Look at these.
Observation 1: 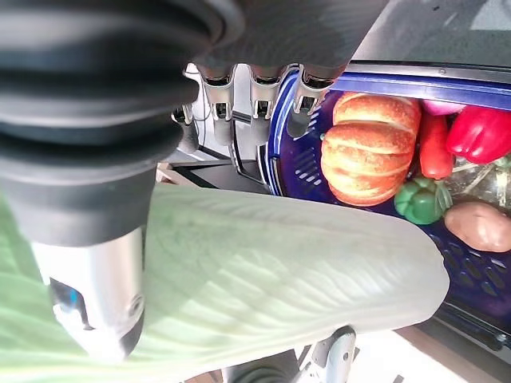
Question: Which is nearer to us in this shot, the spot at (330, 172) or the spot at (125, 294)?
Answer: the spot at (125, 294)

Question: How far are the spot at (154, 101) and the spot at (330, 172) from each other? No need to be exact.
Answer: 43 centimetres

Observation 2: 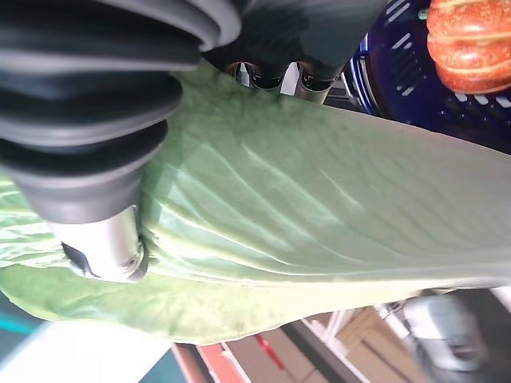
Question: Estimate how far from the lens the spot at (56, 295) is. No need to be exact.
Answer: 11 centimetres

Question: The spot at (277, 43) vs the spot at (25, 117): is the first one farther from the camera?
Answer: yep

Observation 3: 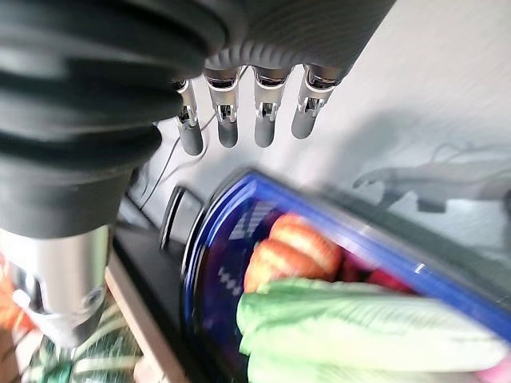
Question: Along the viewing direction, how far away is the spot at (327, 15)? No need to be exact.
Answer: 7 centimetres

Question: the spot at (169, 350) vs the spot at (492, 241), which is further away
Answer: the spot at (492, 241)

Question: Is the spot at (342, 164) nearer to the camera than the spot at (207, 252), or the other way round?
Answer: the spot at (207, 252)

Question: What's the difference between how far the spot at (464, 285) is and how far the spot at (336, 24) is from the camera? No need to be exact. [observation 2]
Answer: 3 centimetres

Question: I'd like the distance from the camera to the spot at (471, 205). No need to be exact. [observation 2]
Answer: 9 centimetres

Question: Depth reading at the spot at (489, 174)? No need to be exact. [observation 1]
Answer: 39 centimetres

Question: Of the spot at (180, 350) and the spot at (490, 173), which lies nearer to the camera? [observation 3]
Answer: the spot at (180, 350)

